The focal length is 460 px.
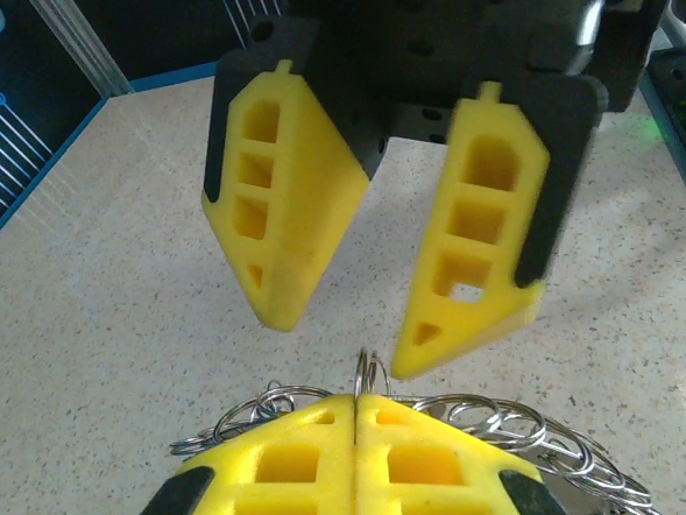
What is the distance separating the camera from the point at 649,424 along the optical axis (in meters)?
0.230

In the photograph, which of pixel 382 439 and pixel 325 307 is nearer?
pixel 382 439

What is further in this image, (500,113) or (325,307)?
(325,307)

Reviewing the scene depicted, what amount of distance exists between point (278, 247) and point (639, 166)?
1.102ft

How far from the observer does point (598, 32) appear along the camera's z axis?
0.105m

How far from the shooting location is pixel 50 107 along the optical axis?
67.3 centimetres

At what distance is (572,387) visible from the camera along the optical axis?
25.2 cm

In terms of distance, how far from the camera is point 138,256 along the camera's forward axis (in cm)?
44.0

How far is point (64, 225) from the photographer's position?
1.690 ft

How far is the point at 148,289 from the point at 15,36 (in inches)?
19.38

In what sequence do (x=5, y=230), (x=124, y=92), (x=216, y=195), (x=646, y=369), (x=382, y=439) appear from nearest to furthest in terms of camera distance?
(x=382, y=439) → (x=216, y=195) → (x=646, y=369) → (x=5, y=230) → (x=124, y=92)

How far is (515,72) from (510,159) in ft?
0.052

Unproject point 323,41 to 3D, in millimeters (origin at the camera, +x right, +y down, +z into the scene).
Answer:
(-5, -53, 110)

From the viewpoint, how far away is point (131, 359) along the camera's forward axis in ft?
1.177

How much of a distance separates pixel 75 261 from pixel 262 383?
280mm

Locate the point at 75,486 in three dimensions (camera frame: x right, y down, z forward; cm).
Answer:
(-17.8, 15.2, 30.2)

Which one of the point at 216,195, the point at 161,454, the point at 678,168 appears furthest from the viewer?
the point at 678,168

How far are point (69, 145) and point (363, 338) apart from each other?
0.607 metres

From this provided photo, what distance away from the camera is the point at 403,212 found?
0.376 metres

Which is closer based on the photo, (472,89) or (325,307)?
(472,89)

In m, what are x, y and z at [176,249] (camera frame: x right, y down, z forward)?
(-0.157, -0.007, 0.429)

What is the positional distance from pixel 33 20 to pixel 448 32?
781mm

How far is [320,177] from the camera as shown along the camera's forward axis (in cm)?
12.2
